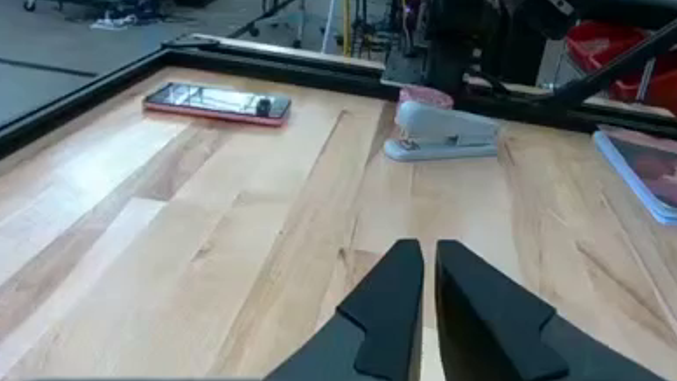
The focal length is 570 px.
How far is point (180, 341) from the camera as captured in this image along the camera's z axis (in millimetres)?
332

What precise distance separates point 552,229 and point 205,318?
12.09 inches

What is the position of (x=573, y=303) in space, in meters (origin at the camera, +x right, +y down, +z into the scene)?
(0.170, 0.081, 0.401)

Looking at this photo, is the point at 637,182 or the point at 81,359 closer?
the point at 81,359

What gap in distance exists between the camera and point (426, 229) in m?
0.469

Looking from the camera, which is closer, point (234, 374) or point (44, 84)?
point (234, 374)

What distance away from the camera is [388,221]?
1.564 ft

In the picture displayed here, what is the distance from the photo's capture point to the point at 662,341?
0.373 m

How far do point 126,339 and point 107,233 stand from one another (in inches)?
4.45

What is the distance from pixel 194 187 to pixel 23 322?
18.4 cm

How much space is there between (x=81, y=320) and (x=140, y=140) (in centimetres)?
25.8

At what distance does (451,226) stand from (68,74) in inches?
118.80

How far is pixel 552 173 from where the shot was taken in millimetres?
601

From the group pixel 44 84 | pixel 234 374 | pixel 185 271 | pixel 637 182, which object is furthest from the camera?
pixel 44 84

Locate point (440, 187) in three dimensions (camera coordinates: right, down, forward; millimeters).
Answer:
(99, -3, 541)

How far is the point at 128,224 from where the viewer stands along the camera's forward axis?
1.419 feet

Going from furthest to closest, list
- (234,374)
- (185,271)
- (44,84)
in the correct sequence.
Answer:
(44,84), (185,271), (234,374)

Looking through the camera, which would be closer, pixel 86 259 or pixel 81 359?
pixel 81 359

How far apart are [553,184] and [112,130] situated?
453 mm

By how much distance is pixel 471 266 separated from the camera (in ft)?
0.298

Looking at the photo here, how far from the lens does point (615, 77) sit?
2.410 ft

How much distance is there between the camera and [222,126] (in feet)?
2.019

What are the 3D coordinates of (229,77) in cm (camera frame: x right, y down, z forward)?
(-14.7, -15.4, 77.5)
